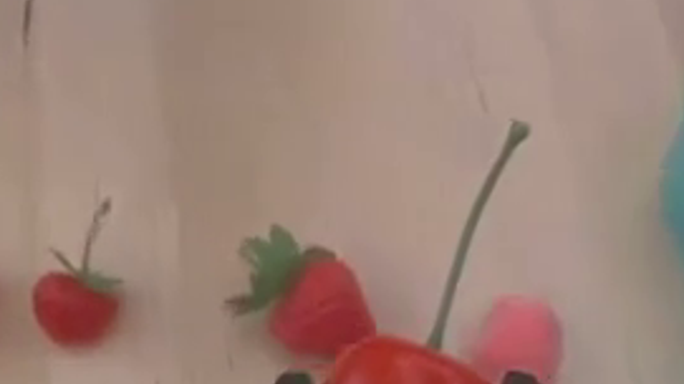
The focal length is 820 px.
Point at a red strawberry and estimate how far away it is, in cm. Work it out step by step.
Position in the image: (304, 281)
Opposite edges: (276, 335), (332, 254)
Size in the image = √((332 - 276)² + (335 - 254)²) = 98 px
True size ≈ 3.0 cm
Distance = focal length × true size / size in the image = 820 × 3.0 / 98 = 25.1 cm
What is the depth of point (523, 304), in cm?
25.0
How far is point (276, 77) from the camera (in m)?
0.30
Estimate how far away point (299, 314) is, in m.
0.25
